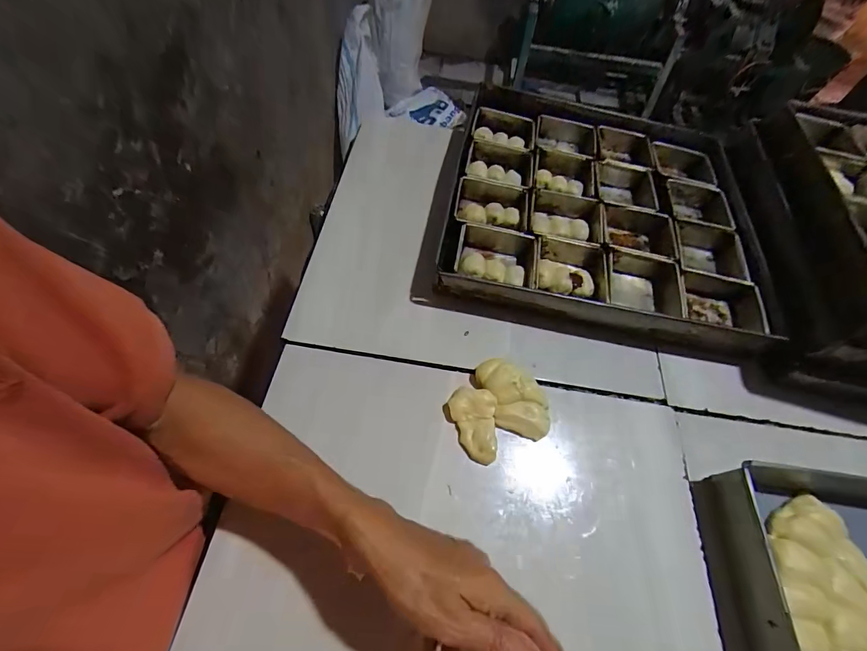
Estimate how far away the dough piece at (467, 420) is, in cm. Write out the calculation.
Opposite edges: (470, 386), (471, 459)
Real span ~ 8.5 cm
Span in pixels = sqrt((471 - 470)**2 + (459 - 386)**2) = 73 px
Focal length ~ 380 px
Distance = focal length * real span / span in pixels = 380 * 8.5 / 73 = 44.2 cm
